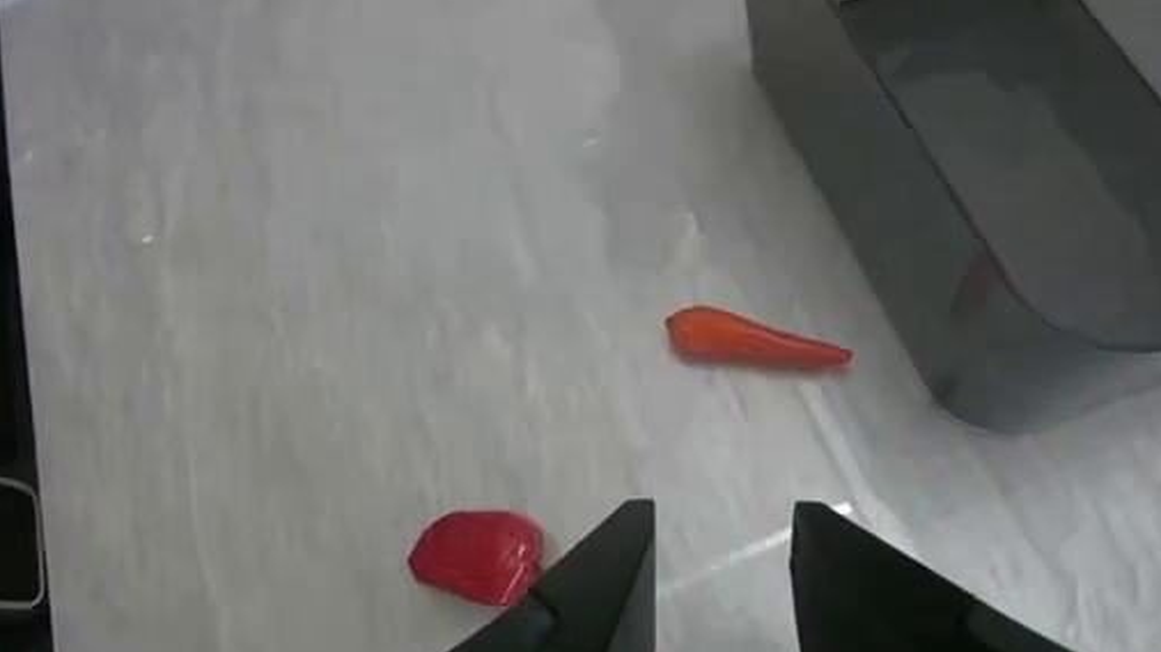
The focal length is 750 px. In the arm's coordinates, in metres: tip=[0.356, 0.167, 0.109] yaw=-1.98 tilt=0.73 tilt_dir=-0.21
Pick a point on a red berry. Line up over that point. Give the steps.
Red berry: pixel (476, 552)
Spot straight below the gripper: (766, 599)
Error right in the image ≈ -0.076 m
Error up in the image ≈ 0.010 m
Image right, in the arm's axes = (cos(yaw), sin(yaw)) = (cos(-1.98), sin(-1.98)) = (-0.398, -0.917)
Image up, in the arm's axes = (-sin(yaw), cos(yaw)) = (0.917, -0.398)
Move = error right × image right + error up × image up = -0.076 × (-0.398, -0.917) + 0.010 × (0.917, -0.398) = (0.039, 0.066) m
Target = tip + move = (0.356, 0.167) + (0.039, 0.066) = (0.395, 0.233) m
Distance to move = √(0.039² + 0.066²) = 0.077 m
Lined up before the move (within 0.02 m)? 0.077 ≥ 0.02, so no
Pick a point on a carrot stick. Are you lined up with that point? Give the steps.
Carrot stick: pixel (753, 336)
Spot straight below the gripper: (766, 599)
Error right in the image ≈ 0.001 m
Error up in the image ≈ 0.079 m
Image right, in the arm's axes = (cos(yaw), sin(yaw)) = (cos(-1.98), sin(-1.98)) = (-0.398, -0.917)
Image up, in the arm's axes = (-sin(yaw), cos(yaw)) = (0.917, -0.398)
Move = error right × image right + error up × image up = 0.001 × (-0.398, -0.917) + 0.079 × (0.917, -0.398) = (0.072, -0.032) m
Target = tip + move = (0.356, 0.167) + (0.072, -0.032) = (0.428, 0.135) m
Distance to move = √(0.072² + (-0.032)²) = 0.079 m
Lined up (within 0.02 m)? 0.079 ≥ 0.02, so no
